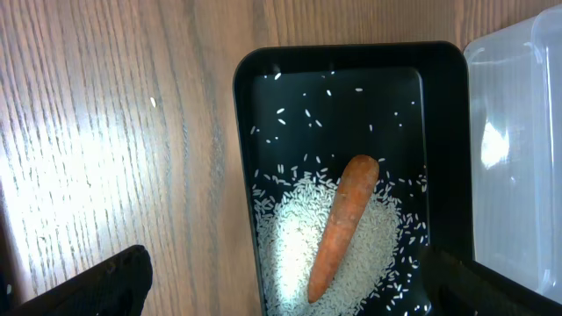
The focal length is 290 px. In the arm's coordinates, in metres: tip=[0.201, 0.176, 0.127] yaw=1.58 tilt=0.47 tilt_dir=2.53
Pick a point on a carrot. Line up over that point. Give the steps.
Carrot: at (360, 176)
Spot straight below the gripper: (233, 187)
Error right in the picture ≈ 0.095 m
Error up in the picture ≈ 0.010 m
Picture right, in the arm's axes = (cos(yaw), sin(yaw)) = (cos(1.58), sin(1.58)) = (-0.009, 1.000)
Picture up, in the arm's axes = (-sin(yaw), cos(yaw)) = (-1.000, -0.009)
Move = error right · picture right + error up · picture up = 0.095 · (-0.009, 1.000) + 0.010 · (-1.000, -0.009) = (-0.011, 0.095) m
New position = tip + move = (0.201, 0.176) + (-0.011, 0.095) = (0.190, 0.271) m
Length of the move = √((-0.011)² + 0.095²) = 0.096 m
Lined up to begin with (within 0.02 m)? 0.096 ≥ 0.02, so no
